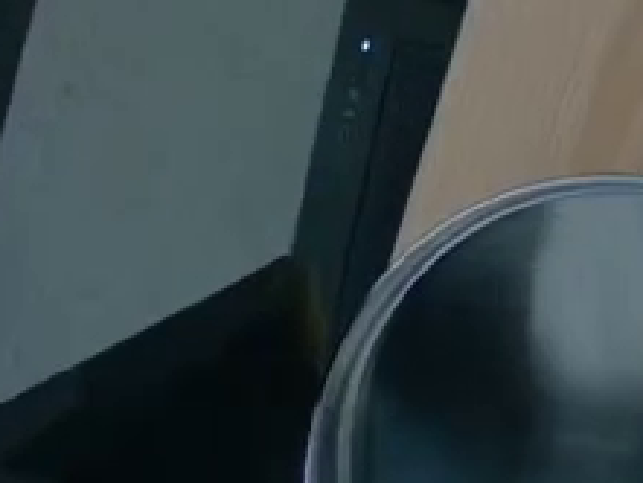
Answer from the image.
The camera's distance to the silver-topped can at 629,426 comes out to 9cm.
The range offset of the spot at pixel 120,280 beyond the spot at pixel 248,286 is 138cm.
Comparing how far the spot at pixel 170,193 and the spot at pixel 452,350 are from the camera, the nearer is the spot at pixel 452,350.
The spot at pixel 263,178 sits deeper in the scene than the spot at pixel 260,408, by 126cm.
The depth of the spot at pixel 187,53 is 140cm.
